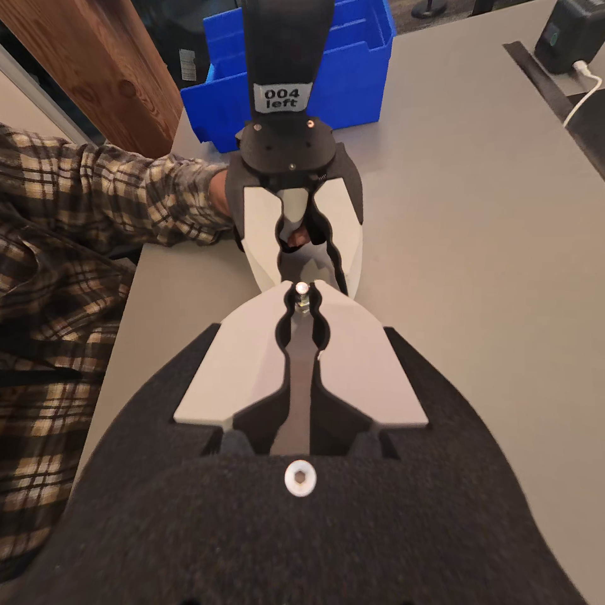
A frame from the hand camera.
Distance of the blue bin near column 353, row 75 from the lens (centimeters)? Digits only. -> 33.0
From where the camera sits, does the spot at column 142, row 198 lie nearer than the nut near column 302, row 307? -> No.
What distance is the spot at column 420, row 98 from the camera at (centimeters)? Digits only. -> 39.5
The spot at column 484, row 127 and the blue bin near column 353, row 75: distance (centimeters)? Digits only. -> 19.1
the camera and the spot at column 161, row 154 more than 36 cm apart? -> Yes.
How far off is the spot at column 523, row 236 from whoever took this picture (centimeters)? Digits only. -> 27.1
